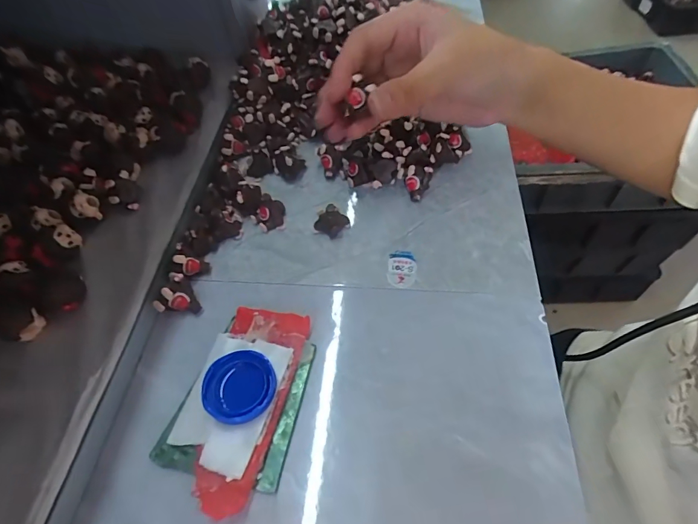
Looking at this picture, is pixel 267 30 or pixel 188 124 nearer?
pixel 188 124

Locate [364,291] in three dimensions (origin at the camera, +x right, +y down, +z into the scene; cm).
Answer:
(1.0, 1.9, 25.8)

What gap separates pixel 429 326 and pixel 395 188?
0.382 feet

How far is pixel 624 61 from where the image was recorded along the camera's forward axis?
100.5 cm

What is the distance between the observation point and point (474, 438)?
0.673 ft

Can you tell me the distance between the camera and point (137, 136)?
309 mm

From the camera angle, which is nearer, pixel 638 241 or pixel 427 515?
pixel 427 515

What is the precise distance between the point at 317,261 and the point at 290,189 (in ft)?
0.241

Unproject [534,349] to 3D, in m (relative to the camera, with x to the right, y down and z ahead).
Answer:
(0.103, 0.049, 0.228)

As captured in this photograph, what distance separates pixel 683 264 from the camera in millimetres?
1015

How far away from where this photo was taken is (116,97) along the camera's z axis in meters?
0.347

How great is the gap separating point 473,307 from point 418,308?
33 millimetres

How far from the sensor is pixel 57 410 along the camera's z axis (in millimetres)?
205

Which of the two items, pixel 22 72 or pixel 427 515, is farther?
pixel 22 72

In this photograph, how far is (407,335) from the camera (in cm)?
23.9

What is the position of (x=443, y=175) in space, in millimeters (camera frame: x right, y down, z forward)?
(74, -67, 317)

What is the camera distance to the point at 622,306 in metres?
1.133

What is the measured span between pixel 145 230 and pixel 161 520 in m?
0.175

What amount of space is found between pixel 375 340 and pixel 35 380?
0.184 meters

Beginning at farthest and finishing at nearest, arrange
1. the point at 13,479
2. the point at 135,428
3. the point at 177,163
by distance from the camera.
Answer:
1. the point at 177,163
2. the point at 135,428
3. the point at 13,479

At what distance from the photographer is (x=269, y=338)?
0.239 m

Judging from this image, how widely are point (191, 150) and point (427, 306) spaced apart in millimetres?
217

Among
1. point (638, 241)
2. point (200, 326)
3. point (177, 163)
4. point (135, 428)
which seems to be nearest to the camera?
point (135, 428)
